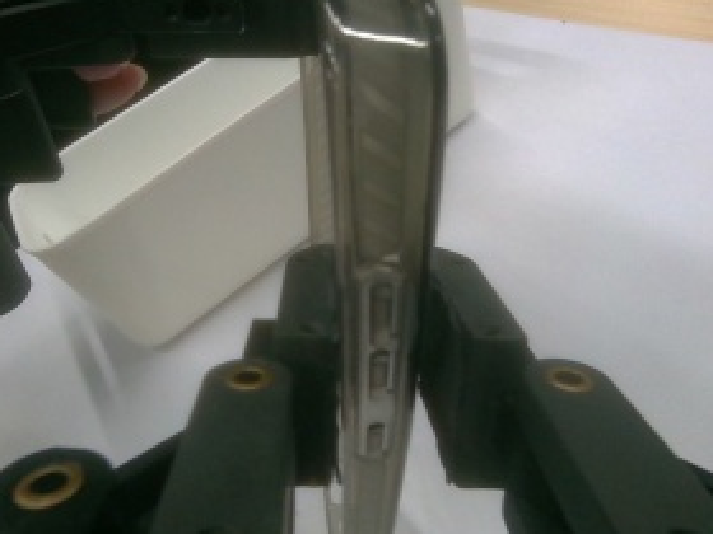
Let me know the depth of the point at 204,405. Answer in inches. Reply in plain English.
In this image, the depth of the point at 204,405 is roughly 2.6 in.
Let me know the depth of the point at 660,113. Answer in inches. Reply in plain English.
In this image, the depth of the point at 660,113 is roughly 12.5 in.
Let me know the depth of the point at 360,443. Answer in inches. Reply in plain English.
In this image, the depth of the point at 360,443 is roughly 3.3 in.
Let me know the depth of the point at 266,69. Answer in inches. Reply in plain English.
In this image, the depth of the point at 266,69 is roughly 14.2 in.
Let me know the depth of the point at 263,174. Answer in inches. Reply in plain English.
In this image, the depth of the point at 263,174 is roughly 11.4 in.
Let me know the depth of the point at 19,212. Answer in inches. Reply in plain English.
In this image, the depth of the point at 19,212 is roughly 11.2 in.
